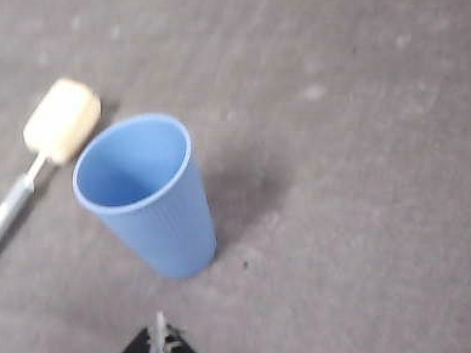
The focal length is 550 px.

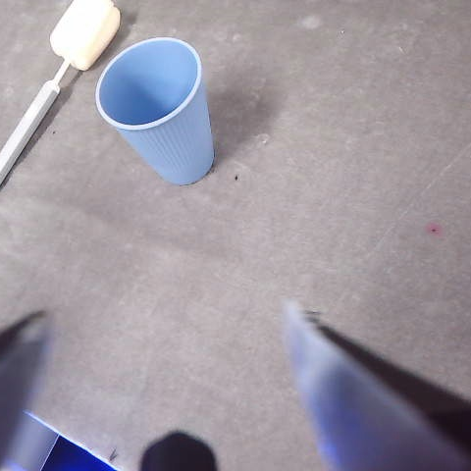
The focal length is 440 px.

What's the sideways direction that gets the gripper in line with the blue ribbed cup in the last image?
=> left
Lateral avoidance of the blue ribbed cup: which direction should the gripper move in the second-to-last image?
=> right
